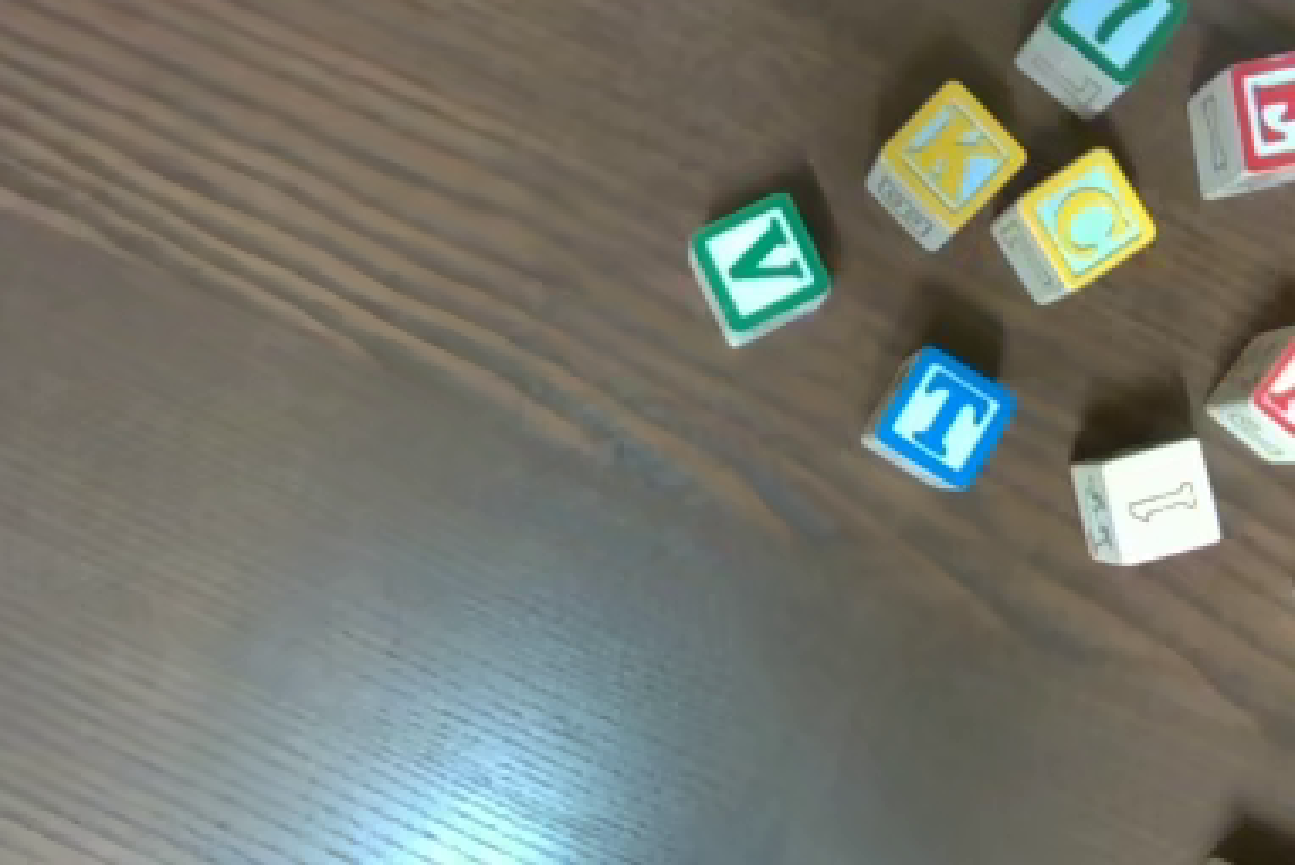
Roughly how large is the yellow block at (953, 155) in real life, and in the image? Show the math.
Real size: about 3.0 cm
Endpoints: (914, 116), (993, 195)
Size in the image = sqrt((993 - 914)^2 + (195 - 116)^2) = 112 px
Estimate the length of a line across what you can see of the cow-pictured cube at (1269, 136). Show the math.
Real size: about 3.3 cm
Endpoints: (1254, 64), (1280, 183)
Size in the image = sqrt((1280 - 1254)^2 + (183 - 64)^2) = 122 px
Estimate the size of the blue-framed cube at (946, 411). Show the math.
Real size: about 3.3 cm
Endpoints: (910, 473), (972, 367)
Size in the image = sqrt((972 - 910)^2 + (473 - 367)^2) = 123 px
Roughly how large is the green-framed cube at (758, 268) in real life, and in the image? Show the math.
Real size: about 3.2 cm
Endpoints: (732, 216), (785, 322)
Size in the image = sqrt((785 - 732)^2 + (322 - 216)^2) = 119 px
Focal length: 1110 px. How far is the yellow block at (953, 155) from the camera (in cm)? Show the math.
Distance = focal length * real size / size in the image = 1110 * 3.0 / 112 = 29.7 cm
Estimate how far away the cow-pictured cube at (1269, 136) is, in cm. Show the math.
Distance = focal length * real size / size in the image = 1110 * 3.3 / 122 = 30.0 cm
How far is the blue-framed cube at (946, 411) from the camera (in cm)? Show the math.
Distance = focal length * real size / size in the image = 1110 * 3.3 / 123 = 29.8 cm
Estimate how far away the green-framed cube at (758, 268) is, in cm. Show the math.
Distance = focal length * real size / size in the image = 1110 * 3.2 / 119 = 29.8 cm
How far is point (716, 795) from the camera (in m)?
0.34
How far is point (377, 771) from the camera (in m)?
0.34
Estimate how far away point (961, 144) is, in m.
0.30
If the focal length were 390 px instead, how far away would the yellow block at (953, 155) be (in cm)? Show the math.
Distance = focal length * real size / size in the image = 390 * 3.0 / 112 = 10.4 cm
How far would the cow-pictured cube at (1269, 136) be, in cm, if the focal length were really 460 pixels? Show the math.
Distance = focal length * real size / size in the image = 460 * 3.3 / 122 = 12.4 cm
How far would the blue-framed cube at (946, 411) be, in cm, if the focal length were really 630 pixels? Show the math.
Distance = focal length * real size / size in the image = 630 * 3.3 / 123 = 16.9 cm
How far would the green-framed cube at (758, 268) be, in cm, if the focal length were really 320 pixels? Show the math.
Distance = focal length * real size / size in the image = 320 * 3.2 / 119 = 8.6 cm
